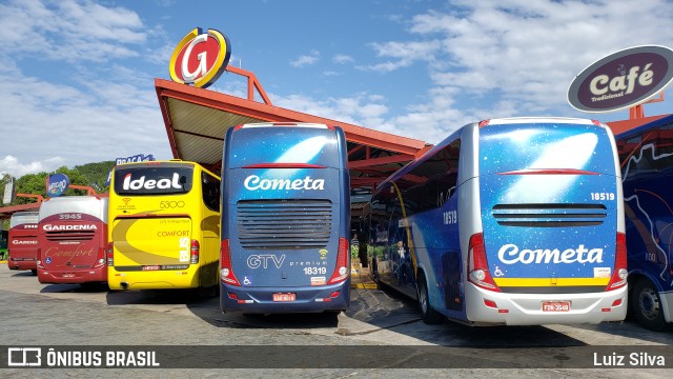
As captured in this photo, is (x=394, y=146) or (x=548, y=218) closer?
(x=548, y=218)

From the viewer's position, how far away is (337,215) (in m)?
8.76

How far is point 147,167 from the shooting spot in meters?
11.6

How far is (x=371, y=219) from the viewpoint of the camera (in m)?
16.2

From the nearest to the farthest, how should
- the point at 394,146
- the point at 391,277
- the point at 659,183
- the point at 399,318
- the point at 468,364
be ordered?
the point at 468,364
the point at 659,183
the point at 399,318
the point at 391,277
the point at 394,146

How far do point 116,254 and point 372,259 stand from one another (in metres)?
7.75

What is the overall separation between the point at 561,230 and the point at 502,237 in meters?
0.78

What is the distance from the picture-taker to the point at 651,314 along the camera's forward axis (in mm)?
8188

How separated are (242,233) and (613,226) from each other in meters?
5.52

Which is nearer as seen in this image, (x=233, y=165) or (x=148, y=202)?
(x=233, y=165)

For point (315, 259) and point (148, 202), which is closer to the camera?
point (315, 259)

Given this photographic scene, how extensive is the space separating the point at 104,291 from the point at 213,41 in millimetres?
9784

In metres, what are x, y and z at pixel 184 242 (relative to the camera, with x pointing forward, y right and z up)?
(11.52, -3.40, -1.19)

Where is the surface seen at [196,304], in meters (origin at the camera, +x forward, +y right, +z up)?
(12.10, -3.30, -2.70)

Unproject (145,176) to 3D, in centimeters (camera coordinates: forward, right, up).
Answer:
(1160, -430, 30)

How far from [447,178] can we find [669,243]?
3326mm

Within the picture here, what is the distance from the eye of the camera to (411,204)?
10.1 m

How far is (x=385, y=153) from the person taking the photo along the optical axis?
2366cm

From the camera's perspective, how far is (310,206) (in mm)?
8727

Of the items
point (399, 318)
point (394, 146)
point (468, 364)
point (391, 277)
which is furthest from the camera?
point (394, 146)

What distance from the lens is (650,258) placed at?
8.00 m

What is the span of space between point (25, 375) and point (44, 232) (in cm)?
971

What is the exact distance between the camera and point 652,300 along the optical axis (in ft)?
26.6
